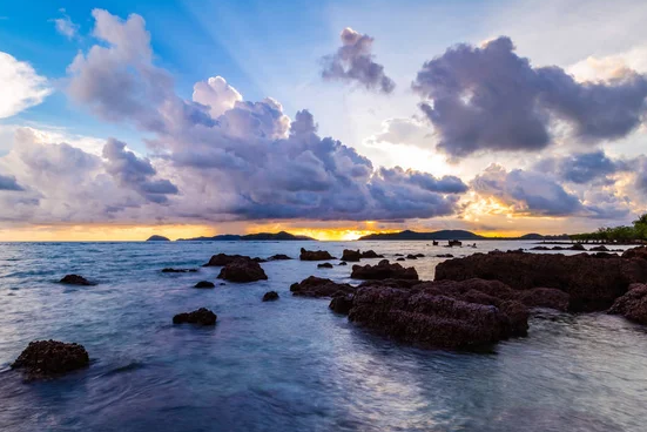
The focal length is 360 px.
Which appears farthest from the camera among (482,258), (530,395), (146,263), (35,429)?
(146,263)

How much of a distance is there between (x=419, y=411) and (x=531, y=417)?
1781mm

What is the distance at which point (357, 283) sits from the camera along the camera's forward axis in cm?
2657

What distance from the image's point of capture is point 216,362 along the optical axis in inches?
363

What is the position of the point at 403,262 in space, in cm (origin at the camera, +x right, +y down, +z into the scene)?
(1158, 683, 5212)

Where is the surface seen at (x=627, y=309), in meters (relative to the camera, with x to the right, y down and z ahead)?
(11.81, 3.65, 14.07)

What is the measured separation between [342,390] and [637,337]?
9896 mm

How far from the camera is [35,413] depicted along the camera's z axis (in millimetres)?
6308

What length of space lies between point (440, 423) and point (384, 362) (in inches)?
127

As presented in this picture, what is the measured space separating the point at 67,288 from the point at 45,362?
19.0m

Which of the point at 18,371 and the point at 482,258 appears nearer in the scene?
the point at 18,371

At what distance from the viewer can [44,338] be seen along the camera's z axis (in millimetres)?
11817

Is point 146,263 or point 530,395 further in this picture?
point 146,263

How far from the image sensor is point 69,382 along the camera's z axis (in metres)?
7.81

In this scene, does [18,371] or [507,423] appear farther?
[18,371]

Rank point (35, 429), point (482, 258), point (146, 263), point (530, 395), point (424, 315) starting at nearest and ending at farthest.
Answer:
1. point (35, 429)
2. point (530, 395)
3. point (424, 315)
4. point (482, 258)
5. point (146, 263)

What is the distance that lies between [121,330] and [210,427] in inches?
353

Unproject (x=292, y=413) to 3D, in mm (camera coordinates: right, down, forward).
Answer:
(-546, 3528, 6398)

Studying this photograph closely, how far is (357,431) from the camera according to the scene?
5718mm

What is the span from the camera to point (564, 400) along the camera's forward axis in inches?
261

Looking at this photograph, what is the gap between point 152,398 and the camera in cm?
695

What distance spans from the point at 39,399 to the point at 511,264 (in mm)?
20881

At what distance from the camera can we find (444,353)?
954cm
